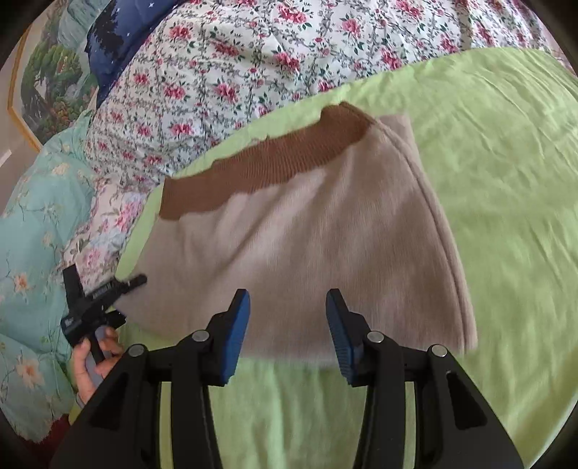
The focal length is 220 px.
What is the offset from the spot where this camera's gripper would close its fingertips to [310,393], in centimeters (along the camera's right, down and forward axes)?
(1.6, 7.6, 0.4)

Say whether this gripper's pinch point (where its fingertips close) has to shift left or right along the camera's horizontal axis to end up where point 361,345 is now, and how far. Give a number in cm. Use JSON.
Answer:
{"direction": "right", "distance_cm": 2.6}

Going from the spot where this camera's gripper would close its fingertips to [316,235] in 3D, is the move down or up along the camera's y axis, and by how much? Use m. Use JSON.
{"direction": "up", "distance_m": 0.039}

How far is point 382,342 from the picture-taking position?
72 mm

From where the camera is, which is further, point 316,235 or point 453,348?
point 316,235

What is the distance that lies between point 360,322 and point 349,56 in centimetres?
43.9

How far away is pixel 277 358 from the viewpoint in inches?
6.25

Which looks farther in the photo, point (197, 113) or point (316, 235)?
point (197, 113)

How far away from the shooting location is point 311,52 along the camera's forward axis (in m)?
0.296

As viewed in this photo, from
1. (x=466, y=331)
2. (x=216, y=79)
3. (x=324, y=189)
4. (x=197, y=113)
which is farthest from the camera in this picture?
(x=197, y=113)

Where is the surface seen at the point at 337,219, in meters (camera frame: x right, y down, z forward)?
(0.042, -0.016, 0.182)

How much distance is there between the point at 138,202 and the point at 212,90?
420 millimetres

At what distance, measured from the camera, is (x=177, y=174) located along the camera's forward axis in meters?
0.528

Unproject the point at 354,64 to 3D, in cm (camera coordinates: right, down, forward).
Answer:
(12.6, -32.9, 31.0)

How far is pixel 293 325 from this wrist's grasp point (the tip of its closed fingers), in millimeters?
46

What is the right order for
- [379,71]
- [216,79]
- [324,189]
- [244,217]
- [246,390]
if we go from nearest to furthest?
[246,390], [324,189], [244,217], [379,71], [216,79]

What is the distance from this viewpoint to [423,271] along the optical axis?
119mm

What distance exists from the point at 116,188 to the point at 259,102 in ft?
1.792

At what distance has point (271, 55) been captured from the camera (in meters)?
0.300

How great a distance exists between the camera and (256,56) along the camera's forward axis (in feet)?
1.009

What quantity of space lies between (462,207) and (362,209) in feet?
0.286

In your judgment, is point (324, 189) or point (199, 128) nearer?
point (324, 189)

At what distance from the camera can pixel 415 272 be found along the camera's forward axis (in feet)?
0.404

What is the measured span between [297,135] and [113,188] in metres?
0.653

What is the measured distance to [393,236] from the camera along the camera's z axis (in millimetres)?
147

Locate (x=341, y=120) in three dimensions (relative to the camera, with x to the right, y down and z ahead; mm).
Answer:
(65, -143, 237)

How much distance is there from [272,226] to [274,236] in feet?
0.040
